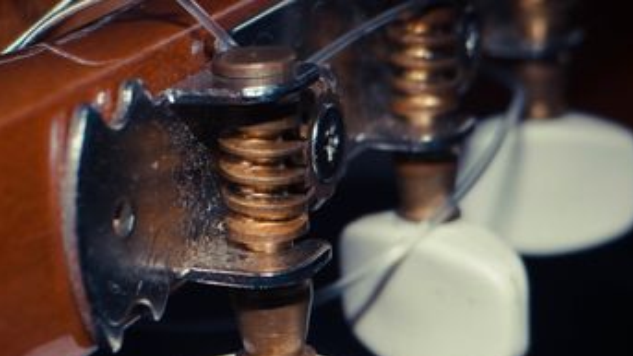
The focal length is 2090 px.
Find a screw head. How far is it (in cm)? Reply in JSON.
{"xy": [327, 144], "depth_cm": 15.5}
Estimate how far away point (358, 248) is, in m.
0.188
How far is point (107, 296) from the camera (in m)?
0.142
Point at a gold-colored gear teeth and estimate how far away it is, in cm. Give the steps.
Location: (266, 181)
Edges: (264, 249), (283, 106)
Size in the image = √((283 − 264)² + (249 − 106)²) = 144 px
Physical size ≈ 1.0 cm
Distance from the camera = focal length × physical size / size in the image = 2090 × 1.0 / 144 = 14.5 cm
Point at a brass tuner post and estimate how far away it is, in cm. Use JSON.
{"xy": [275, 198], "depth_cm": 15.0}
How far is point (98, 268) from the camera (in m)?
0.140
